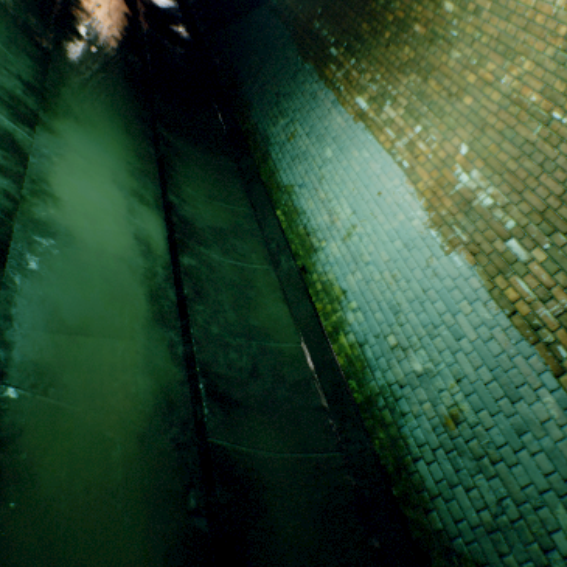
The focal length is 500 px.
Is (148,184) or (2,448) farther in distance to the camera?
(148,184)

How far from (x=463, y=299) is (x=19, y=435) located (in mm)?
3632

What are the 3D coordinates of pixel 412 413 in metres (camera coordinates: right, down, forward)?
(1.12, 1.14, 4.35)

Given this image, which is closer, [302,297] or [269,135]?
[302,297]

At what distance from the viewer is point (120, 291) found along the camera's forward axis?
4.18 m

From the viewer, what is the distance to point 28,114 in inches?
180

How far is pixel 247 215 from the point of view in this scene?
687cm

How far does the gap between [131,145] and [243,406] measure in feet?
12.7

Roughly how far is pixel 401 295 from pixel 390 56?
3625 mm

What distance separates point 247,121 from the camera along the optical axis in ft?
28.6

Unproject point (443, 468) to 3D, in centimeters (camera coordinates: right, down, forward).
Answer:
(127, 147, 398)

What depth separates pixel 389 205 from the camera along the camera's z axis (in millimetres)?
5626

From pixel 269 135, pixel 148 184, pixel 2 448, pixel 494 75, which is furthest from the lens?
pixel 269 135

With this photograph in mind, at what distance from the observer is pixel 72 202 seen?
14.6ft

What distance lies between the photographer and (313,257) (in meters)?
6.07

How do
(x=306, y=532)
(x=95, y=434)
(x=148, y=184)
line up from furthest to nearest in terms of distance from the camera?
1. (x=148, y=184)
2. (x=306, y=532)
3. (x=95, y=434)

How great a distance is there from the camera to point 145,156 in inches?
256

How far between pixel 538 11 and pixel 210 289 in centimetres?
409

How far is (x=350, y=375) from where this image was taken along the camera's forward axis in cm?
495

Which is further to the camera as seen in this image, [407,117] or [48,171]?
[407,117]

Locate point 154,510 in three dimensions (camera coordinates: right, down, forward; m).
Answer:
(-0.79, 1.39, 3.04)

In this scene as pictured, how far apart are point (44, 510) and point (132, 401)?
104cm

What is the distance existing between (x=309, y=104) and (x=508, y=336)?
498 cm
